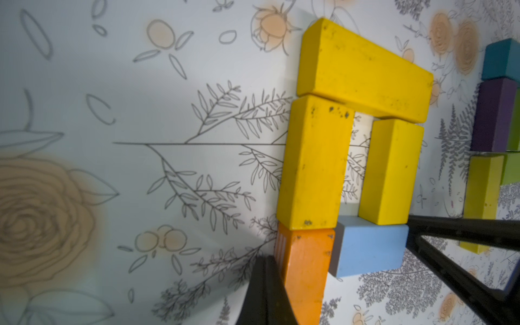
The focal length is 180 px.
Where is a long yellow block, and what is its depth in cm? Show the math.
Pixel: (396, 141)
Endpoints: (366, 168), (415, 176)
Size in the image = sqrt((415 - 366)**2 + (176 - 168)**2) = 50 px
Actual size ~ 3.1 cm
Distance = focal length * actual size / size in the image = 180 * 3.1 / 50 = 11.2 cm
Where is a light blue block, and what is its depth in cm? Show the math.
Pixel: (369, 245)
Endpoints: (365, 273), (372, 223)
Size in the image = sqrt((372 - 365)**2 + (273 - 223)**2) = 50 px
Actual size ~ 2.8 cm
Distance = focal length * actual size / size in the image = 180 * 2.8 / 50 = 10.1 cm
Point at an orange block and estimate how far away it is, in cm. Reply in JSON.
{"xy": [302, 247], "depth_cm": 8.8}
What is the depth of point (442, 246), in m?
0.175
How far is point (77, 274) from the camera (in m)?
0.066
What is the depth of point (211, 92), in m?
0.078
